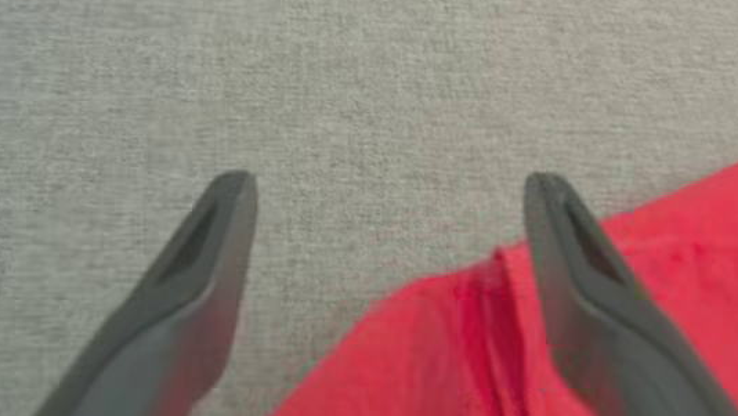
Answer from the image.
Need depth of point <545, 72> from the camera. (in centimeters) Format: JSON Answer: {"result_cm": 20.1}
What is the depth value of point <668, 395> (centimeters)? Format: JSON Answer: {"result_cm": 7.3}
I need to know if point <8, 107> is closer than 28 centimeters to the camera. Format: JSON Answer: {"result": true}
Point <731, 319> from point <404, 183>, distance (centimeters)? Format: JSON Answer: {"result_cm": 9.1}
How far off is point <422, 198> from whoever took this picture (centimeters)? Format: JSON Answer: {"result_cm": 17.8}
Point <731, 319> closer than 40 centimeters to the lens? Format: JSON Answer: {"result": true}
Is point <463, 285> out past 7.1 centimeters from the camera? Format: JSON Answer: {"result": true}
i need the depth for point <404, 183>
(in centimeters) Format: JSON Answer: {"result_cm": 17.9}
